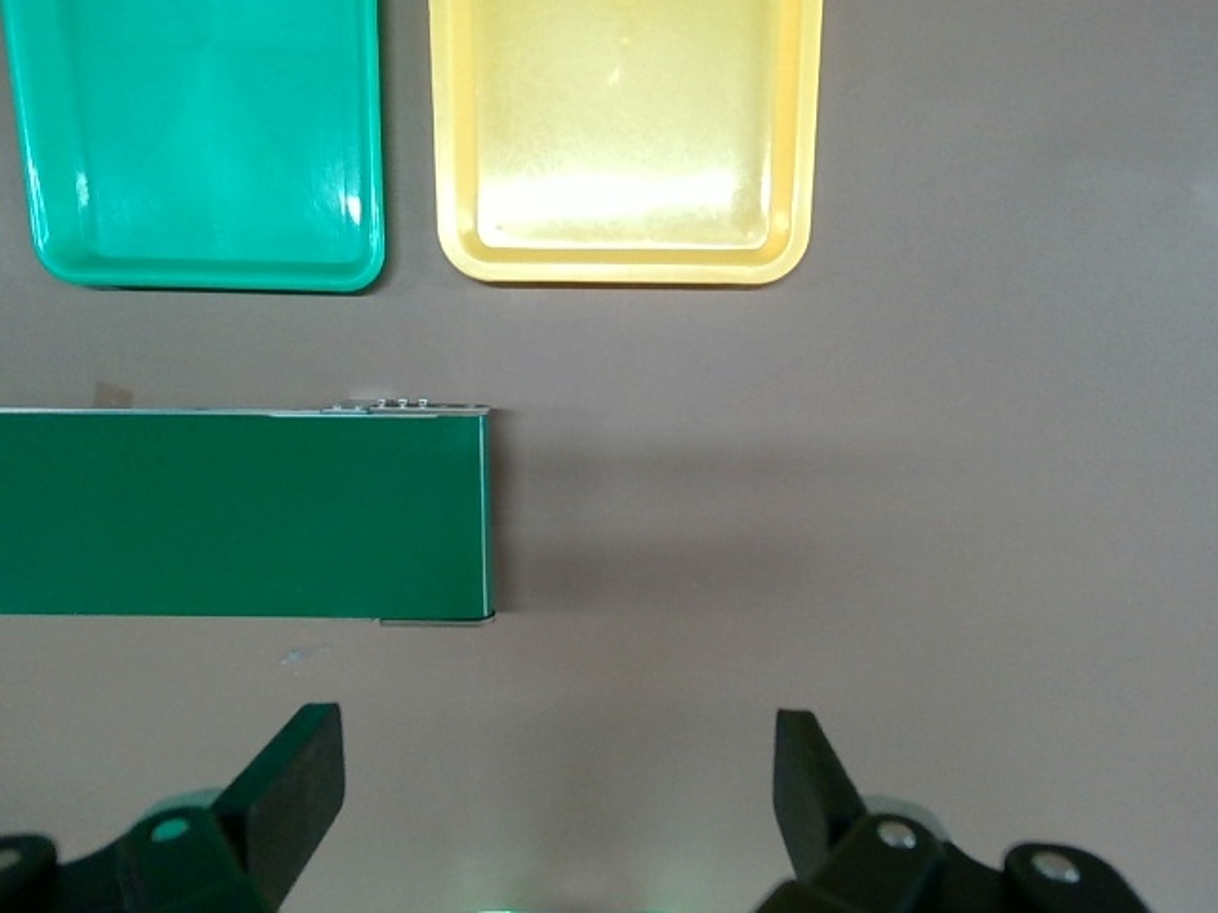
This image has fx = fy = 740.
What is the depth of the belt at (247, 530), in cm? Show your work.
True size ~ 14.8 cm
Opposite edges: (247, 411), (247, 615)
Size in the image = 615 - 411 = 204 px
Depth = focal length * true size / size in the image = 740 * 14.8 / 204 = 53.7 cm
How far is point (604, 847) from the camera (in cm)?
65.2
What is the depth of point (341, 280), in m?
0.533
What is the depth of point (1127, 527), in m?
0.593
